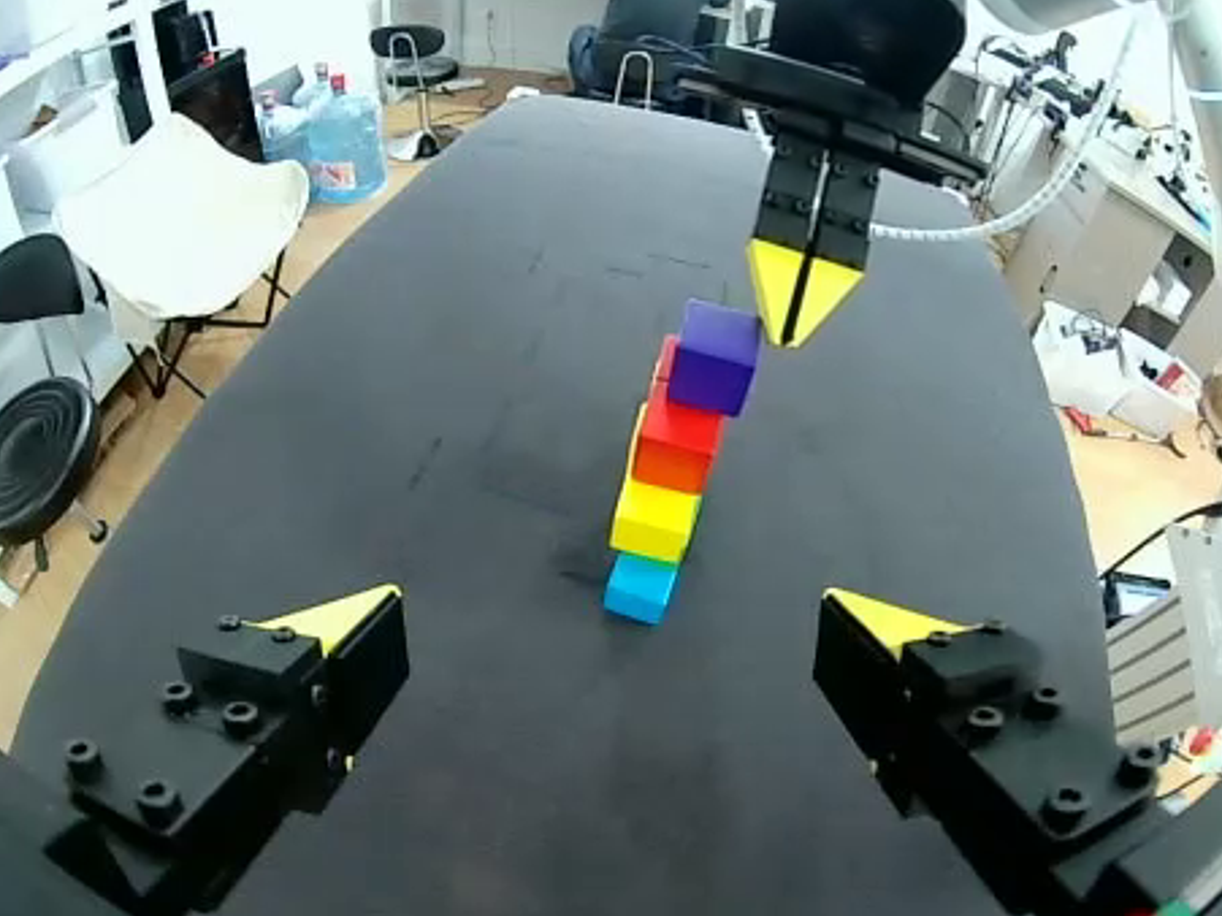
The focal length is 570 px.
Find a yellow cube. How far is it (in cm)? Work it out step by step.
Location: (651, 518)
Endpoints: (615, 509), (689, 534)
Size in pixels = sqrt((689 - 615)^2 + (534 - 509)^2) = 78 px
Physical size: about 3.2 cm
Distance from the camera = focal length * physical size / size in pixels = 570 * 3.2 / 78 = 23.4 cm
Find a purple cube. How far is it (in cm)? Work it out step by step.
Location: (719, 337)
Endpoints: (705, 407), (726, 309)
Size in pixels = sqrt((726 - 705)^2 + (407 - 309)^2) = 100 px
Physical size: about 4.0 cm
Distance from the camera = focal length * physical size / size in pixels = 570 * 4.0 / 100 = 22.8 cm
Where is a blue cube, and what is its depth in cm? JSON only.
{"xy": [640, 586], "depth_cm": 26.4}
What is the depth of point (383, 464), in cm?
33.0
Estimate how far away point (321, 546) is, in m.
0.288
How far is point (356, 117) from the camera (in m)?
1.737
